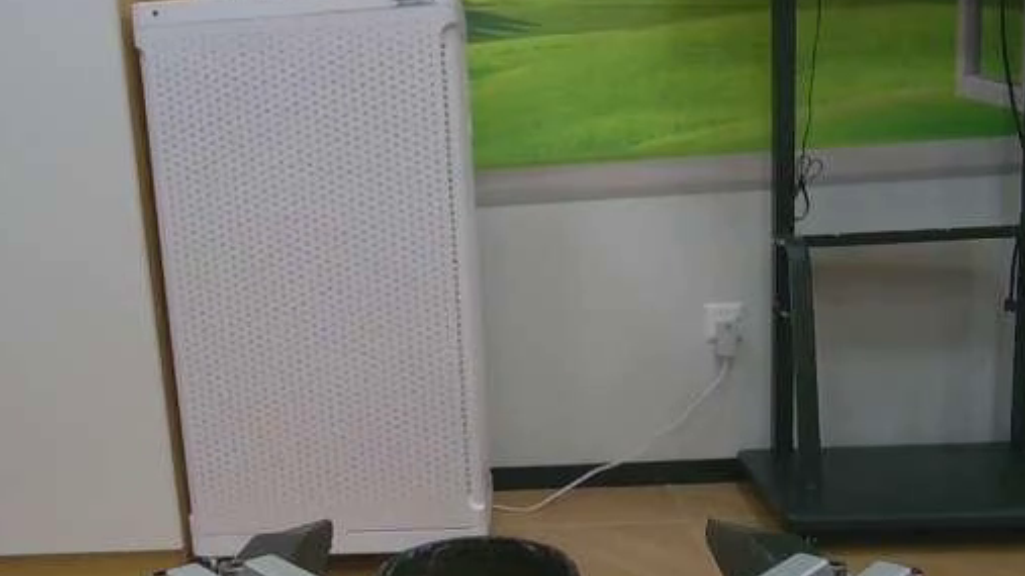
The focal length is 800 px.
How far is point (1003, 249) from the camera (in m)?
1.791
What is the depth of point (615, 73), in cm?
177.6
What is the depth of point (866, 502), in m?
1.521
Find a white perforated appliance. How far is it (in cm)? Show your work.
Position in the image: (308, 110)
Opposite edges: (167, 284), (476, 260)
Span in pixels = sqrt((476 - 167)**2 + (284 - 260)**2) = 310 px
Actual span ~ 55.4 cm
Distance from the camera = focal length * actual span / span in pixels = 800 * 55.4 / 310 = 143.0 cm
